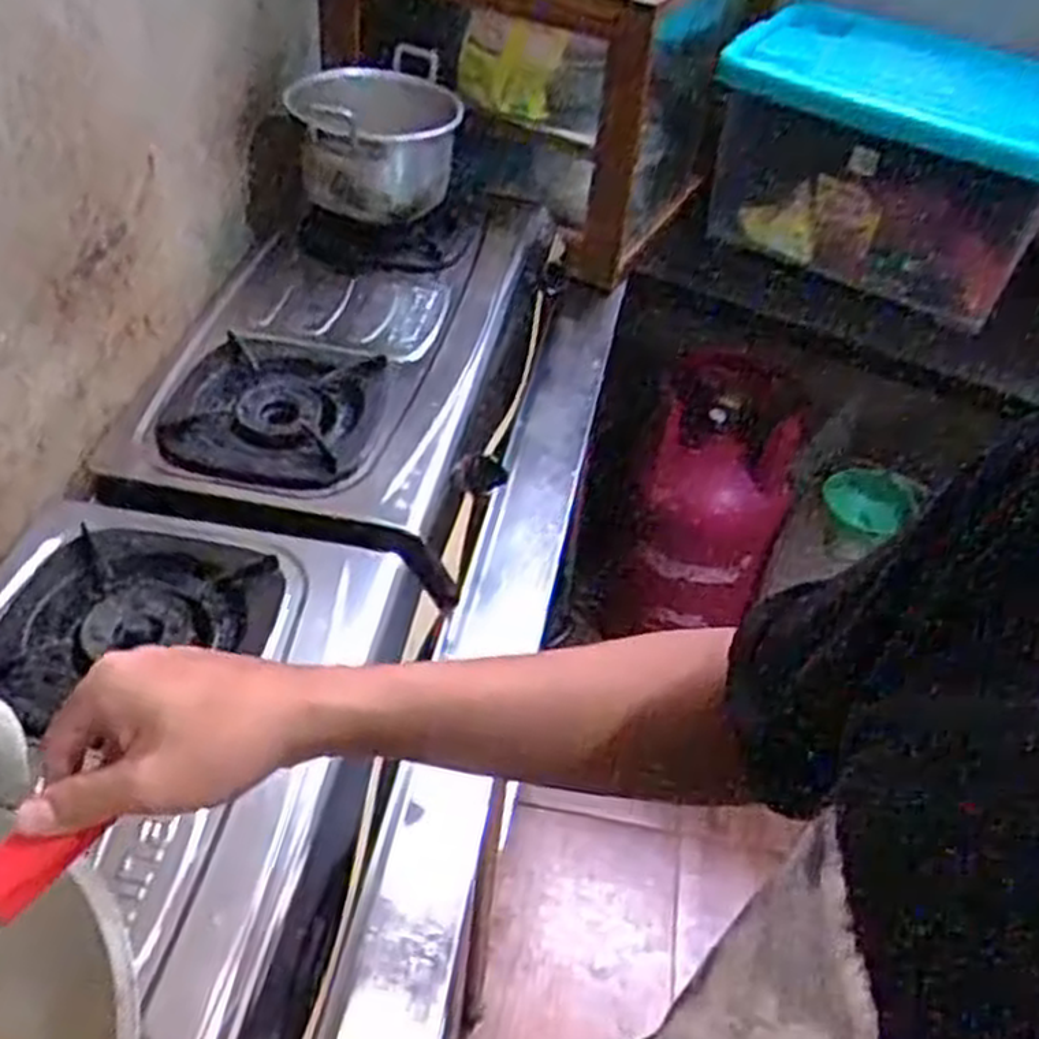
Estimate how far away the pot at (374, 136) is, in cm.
132.2
